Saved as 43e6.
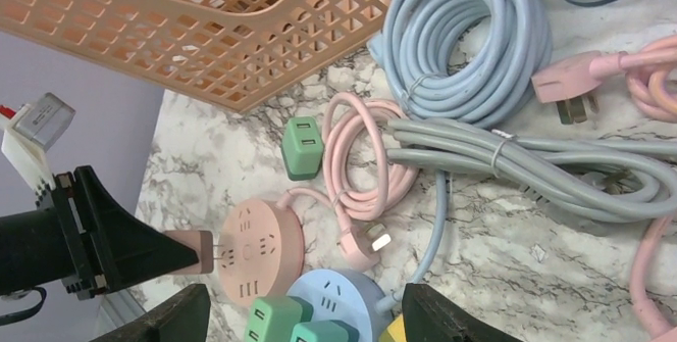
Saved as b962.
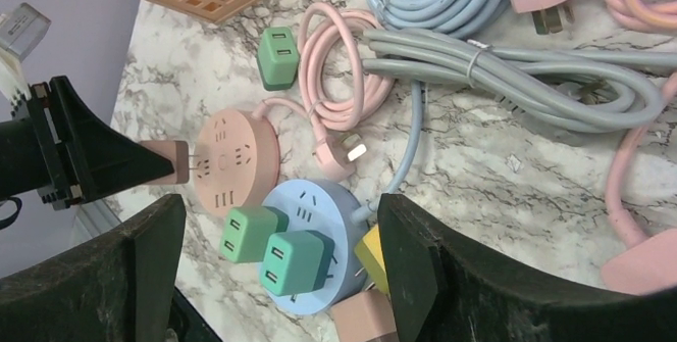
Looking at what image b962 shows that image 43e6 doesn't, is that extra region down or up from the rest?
down
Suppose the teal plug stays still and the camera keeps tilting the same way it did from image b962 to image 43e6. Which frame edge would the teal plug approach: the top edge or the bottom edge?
the bottom edge
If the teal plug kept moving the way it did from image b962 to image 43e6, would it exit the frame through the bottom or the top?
the bottom
